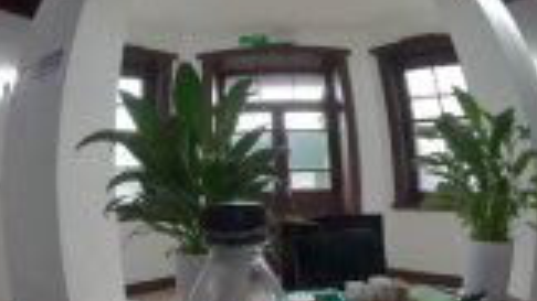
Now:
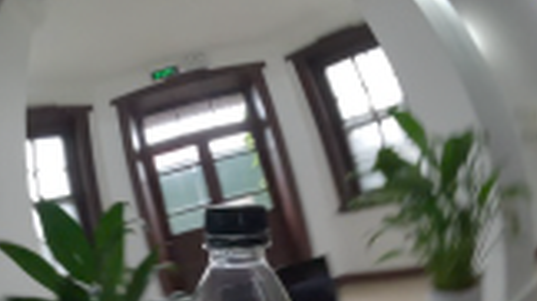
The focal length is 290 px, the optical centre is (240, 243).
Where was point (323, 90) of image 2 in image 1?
[400, 89]
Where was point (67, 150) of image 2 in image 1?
[147, 93]
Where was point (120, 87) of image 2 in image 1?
[208, 44]
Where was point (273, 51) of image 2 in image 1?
[359, 42]
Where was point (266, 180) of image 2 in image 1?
[331, 160]
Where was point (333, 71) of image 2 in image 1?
[412, 74]
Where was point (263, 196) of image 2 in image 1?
[324, 176]
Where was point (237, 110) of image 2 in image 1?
[316, 89]
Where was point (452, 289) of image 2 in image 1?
[487, 240]
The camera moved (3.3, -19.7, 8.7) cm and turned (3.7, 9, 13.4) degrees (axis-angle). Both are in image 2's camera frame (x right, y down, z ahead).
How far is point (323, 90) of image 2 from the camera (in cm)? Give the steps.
Match in image 1: (400, 89)
Lens distortion: too large to triangulate
Estimated depth ≈ 293.7 cm
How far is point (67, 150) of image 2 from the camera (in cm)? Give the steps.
Match in image 1: (147, 93)
Lens distortion: too large to triangulate
Estimated depth ≈ 295.5 cm
